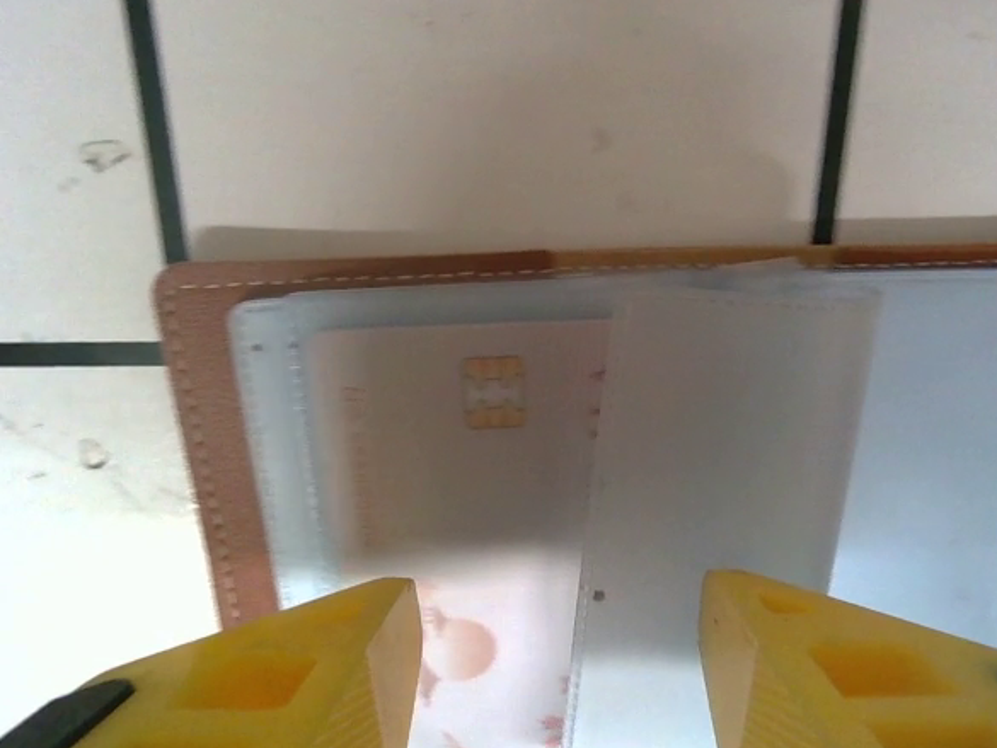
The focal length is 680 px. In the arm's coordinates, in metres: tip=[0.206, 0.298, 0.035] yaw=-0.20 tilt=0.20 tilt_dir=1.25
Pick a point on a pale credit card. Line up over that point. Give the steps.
Pale credit card: pixel (461, 460)
Spot straight below the gripper: (556, 564)
Offset right in the picture ≈ -0.014 m
Offset up in the picture ≈ 0.018 m
Picture right, in the arm's axes = (cos(yaw), sin(yaw)) = (cos(-0.20), sin(-0.20)) = (0.980, -0.199)
Picture up, in the arm's axes = (-sin(yaw), cos(yaw)) = (0.199, 0.980)
Move = offset right * picture right + offset up * picture up = -0.014 * (0.980, -0.199) + 0.018 * (0.199, 0.980) = (-0.010, 0.020) m
Target = tip + move = (0.206, 0.298) + (-0.010, 0.020) = (0.196, 0.318) m
Distance to move = sqrt((-0.010)^2 + 0.020^2) = 0.022 m
Lined up already (within 0.02 m)? 0.022 >= 0.02, so no
